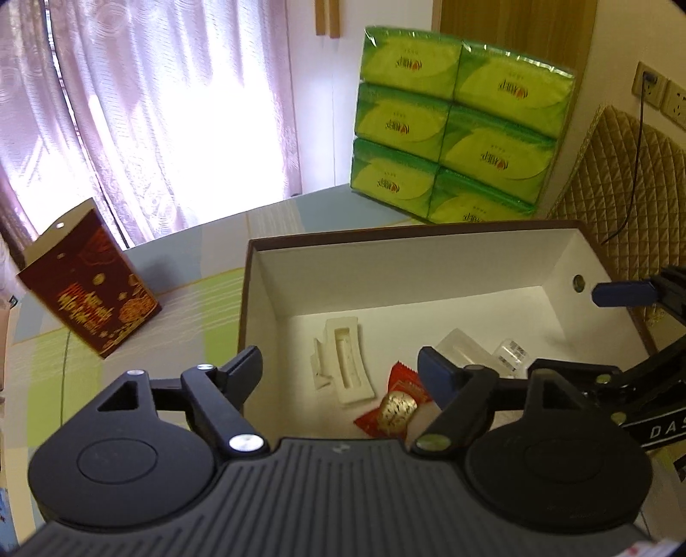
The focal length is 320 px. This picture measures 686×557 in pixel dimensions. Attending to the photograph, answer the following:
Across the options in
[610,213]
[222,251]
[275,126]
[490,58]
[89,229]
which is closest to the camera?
[89,229]

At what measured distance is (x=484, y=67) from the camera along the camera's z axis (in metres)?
0.257

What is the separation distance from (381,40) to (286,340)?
0.350 meters

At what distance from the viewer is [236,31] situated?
2.386 ft

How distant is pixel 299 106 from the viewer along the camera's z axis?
96.9 cm

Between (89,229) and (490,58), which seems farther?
(490,58)

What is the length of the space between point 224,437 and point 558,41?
737mm

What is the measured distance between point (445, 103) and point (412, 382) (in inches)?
11.35

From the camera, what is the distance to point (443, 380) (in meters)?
0.109

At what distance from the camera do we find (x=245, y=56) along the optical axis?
31.50 inches

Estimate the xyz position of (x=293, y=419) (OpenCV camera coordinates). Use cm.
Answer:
(-4.5, 12.4, 25.4)

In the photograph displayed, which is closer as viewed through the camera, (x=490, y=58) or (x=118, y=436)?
(x=118, y=436)

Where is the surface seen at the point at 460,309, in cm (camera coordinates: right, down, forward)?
(12.1, 3.6, 32.2)

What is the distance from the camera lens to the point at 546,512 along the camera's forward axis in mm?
35

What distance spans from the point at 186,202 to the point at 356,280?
1033mm

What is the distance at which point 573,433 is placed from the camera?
0.053 meters

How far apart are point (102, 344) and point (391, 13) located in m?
0.614

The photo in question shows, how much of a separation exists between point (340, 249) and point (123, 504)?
0.226 m

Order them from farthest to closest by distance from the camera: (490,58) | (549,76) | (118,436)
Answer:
(490,58) → (549,76) → (118,436)

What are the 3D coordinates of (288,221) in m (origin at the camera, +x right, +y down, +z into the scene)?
(-0.074, -0.070, 0.412)

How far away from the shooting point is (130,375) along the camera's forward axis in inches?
3.12

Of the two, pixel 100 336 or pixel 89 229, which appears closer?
pixel 89 229

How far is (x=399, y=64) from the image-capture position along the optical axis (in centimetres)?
30.7
